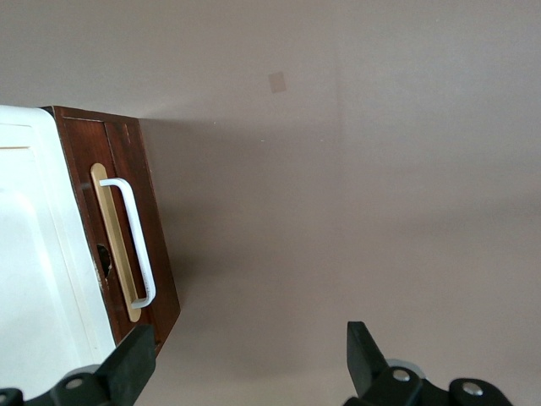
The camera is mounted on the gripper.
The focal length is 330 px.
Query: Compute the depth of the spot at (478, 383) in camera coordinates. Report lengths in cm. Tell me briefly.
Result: About 9.7 cm.
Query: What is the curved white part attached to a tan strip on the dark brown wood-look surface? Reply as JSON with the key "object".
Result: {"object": "handle"}
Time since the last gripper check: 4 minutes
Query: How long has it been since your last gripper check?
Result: It has been 4 minutes since my last gripper check.
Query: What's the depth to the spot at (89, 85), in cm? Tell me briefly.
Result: Looks like 52.2 cm.
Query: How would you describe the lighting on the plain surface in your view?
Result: Dim, with soft shadows
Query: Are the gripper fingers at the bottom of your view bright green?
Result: No, the gripper fingers are black.
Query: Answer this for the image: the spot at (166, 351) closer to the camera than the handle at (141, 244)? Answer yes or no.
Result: No
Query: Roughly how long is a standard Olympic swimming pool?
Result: A standard Olympic swimming pool is 50 metres long.
